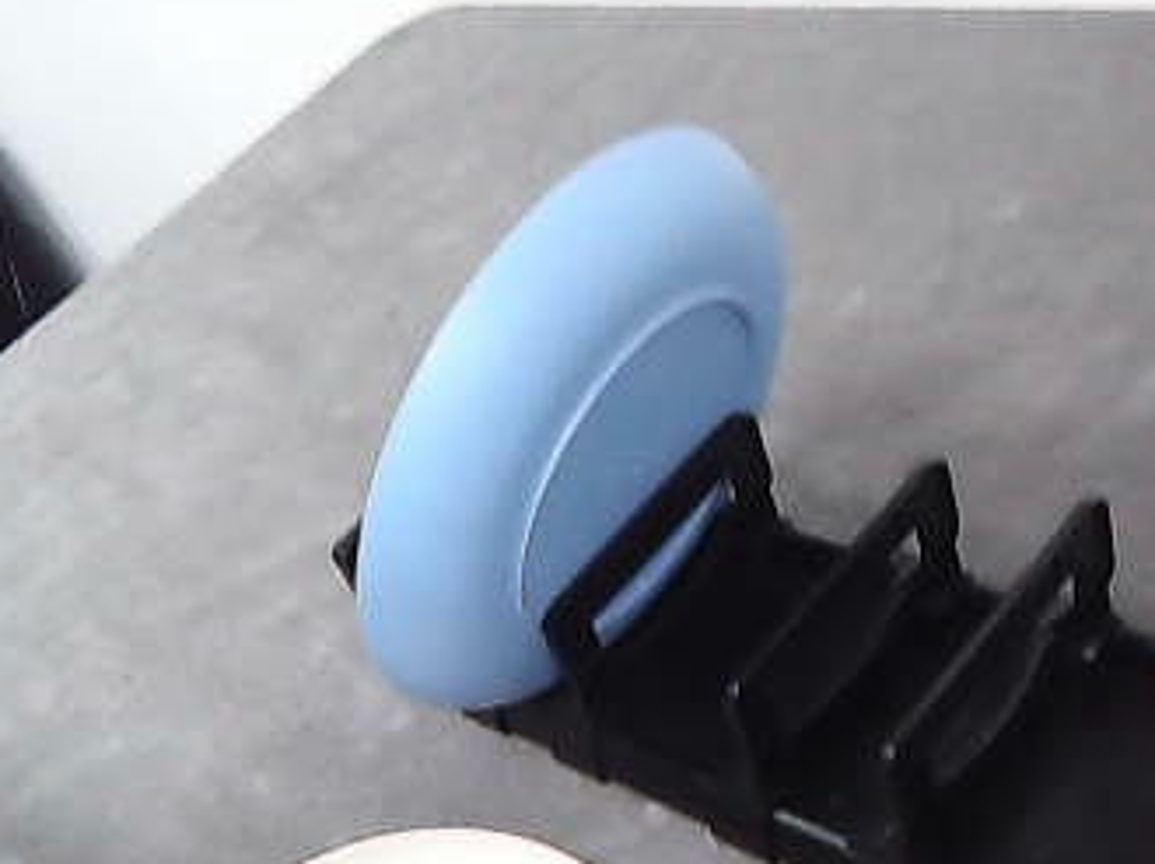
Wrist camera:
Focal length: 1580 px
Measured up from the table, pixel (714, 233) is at 15.4 cm.
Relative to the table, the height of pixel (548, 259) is 18.8 cm.
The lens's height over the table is 39.5 cm.
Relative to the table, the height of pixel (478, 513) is 13.9 cm.
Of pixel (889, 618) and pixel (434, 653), pixel (889, 618) is lower.
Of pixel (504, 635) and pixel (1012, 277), pixel (1012, 277) is lower.
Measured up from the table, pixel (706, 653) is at 1.8 cm.
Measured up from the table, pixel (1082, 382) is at 0.0 cm.
